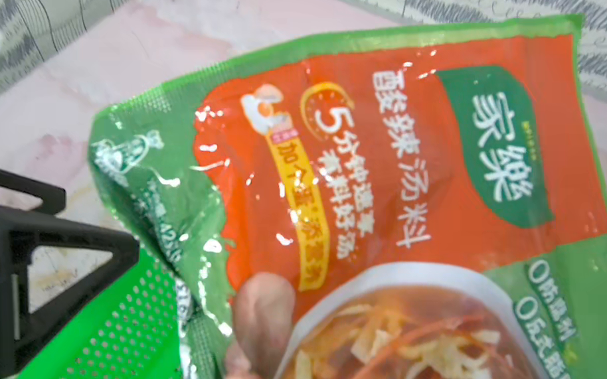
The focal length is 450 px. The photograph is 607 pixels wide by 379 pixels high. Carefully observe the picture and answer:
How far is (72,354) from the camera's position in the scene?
27.9 cm

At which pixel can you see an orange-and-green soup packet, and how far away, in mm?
(404, 232), 121 mm

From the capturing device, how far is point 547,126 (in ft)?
0.472

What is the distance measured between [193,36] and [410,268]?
56.7 cm

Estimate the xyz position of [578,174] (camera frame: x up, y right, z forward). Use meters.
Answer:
(0.004, 0.081, 0.147)

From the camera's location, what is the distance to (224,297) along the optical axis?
0.308ft

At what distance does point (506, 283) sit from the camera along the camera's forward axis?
132 mm

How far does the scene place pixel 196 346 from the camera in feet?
0.308

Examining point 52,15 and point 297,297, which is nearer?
point 297,297

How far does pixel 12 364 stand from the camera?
17.0cm

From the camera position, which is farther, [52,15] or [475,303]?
[52,15]

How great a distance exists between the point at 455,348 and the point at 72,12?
71.3 cm

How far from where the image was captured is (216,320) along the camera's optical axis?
0.093 metres

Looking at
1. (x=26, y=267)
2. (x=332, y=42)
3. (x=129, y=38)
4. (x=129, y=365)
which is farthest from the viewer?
(x=129, y=38)

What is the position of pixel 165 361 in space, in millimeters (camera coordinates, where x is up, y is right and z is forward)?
(-135, -118, 360)

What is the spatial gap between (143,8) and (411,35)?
2.056 ft

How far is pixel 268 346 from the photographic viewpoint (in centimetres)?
9.7
